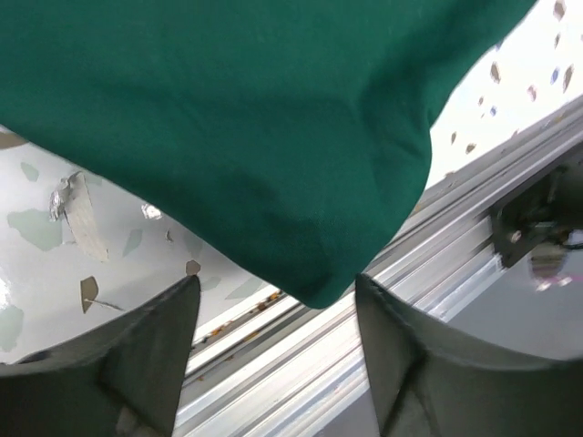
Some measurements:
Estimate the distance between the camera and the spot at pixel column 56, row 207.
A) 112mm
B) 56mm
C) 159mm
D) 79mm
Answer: C) 159mm
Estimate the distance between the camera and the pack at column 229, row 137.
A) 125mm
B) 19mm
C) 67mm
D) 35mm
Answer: A) 125mm
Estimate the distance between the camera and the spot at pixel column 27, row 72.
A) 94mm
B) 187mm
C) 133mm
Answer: A) 94mm
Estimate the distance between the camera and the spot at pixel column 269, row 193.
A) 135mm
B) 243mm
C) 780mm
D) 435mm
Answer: A) 135mm
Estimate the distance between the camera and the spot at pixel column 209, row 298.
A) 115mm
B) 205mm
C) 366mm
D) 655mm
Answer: B) 205mm
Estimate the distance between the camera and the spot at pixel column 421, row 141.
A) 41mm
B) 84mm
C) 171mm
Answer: C) 171mm
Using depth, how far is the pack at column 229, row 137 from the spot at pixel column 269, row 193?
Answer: 25mm
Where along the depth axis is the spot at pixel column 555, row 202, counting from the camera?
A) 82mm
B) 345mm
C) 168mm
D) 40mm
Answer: B) 345mm
